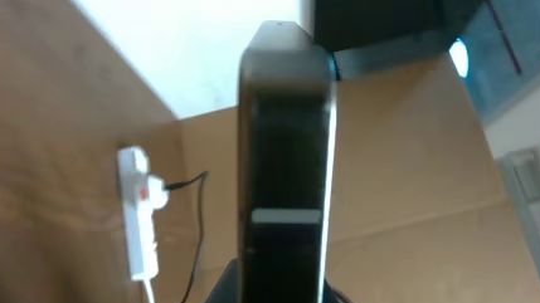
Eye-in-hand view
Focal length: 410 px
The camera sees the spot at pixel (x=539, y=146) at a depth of 295cm.
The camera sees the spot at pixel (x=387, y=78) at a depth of 110cm.
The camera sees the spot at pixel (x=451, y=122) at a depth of 105cm.
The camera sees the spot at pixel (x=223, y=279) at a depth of 8cm.
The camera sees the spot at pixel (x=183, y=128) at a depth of 114cm.
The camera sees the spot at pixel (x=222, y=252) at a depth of 105cm.
